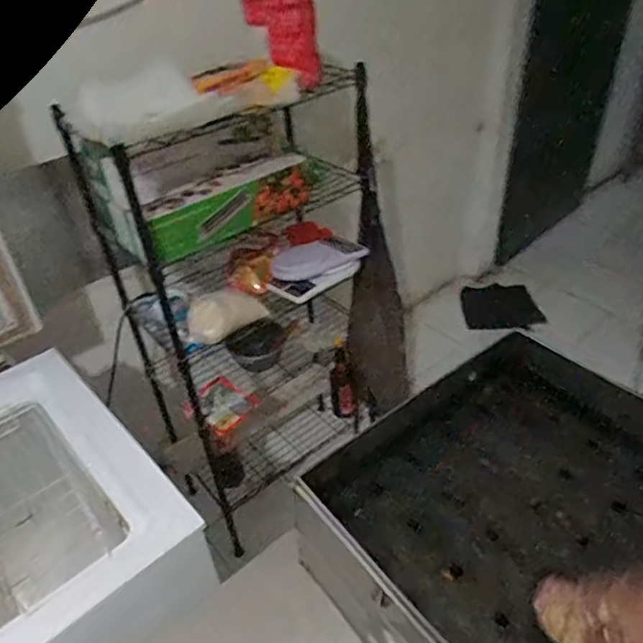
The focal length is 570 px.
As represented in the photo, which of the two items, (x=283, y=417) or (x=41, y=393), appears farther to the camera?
(x=283, y=417)

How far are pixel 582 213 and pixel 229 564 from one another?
155.2 centimetres

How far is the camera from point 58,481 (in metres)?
1.16

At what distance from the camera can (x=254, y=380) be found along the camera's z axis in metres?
1.52

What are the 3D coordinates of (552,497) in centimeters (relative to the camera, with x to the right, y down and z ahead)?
(27.5, 21.0, 67.9)

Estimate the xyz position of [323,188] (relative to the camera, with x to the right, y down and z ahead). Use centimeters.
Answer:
(0.4, -30.6, 130.5)

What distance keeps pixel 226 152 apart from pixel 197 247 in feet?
0.67

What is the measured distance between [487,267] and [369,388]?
0.95 metres

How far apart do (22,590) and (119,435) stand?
0.38 m

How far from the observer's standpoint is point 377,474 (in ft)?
2.29

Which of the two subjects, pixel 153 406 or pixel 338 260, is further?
pixel 153 406

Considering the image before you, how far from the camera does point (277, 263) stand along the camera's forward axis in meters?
1.37

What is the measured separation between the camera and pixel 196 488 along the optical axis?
64.49 inches

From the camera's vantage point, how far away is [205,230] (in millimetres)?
1112

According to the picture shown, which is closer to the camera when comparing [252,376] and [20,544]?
[20,544]

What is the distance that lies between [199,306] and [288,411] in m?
0.69

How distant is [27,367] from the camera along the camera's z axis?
3.673 feet

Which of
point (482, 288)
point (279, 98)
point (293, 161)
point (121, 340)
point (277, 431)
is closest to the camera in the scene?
point (279, 98)

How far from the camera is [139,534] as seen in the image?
84.5cm

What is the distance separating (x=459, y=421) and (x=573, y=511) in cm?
16.4

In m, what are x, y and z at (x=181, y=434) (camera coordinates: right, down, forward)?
(-0.405, 0.328, 1.647)

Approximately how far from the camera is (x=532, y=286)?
2.38 metres

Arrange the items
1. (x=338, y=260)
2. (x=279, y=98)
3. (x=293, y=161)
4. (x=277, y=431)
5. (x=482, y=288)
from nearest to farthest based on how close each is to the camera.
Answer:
(x=279, y=98) → (x=293, y=161) → (x=338, y=260) → (x=277, y=431) → (x=482, y=288)
